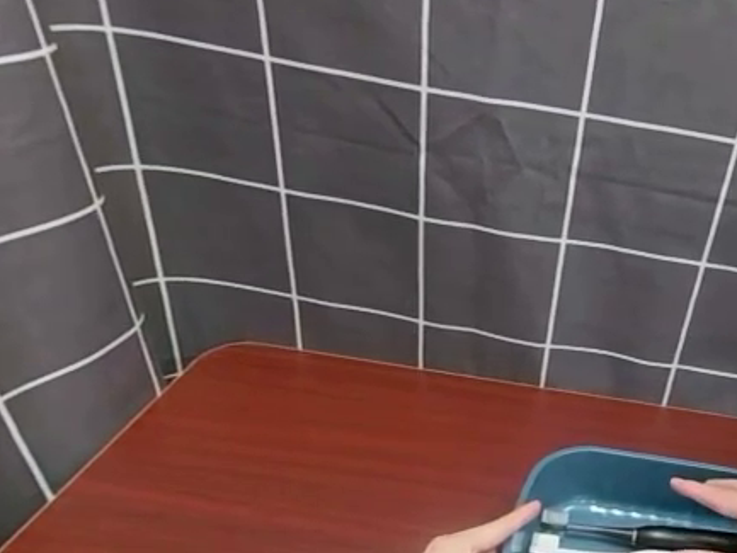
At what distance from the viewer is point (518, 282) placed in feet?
2.382

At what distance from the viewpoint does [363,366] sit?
32.25 inches

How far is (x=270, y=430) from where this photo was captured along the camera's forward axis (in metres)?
0.723

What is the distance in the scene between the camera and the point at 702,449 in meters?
0.705

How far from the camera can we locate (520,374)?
0.781 m

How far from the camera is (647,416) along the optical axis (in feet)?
2.434

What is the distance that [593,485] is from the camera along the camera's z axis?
619 mm

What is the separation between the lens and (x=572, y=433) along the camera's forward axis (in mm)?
725
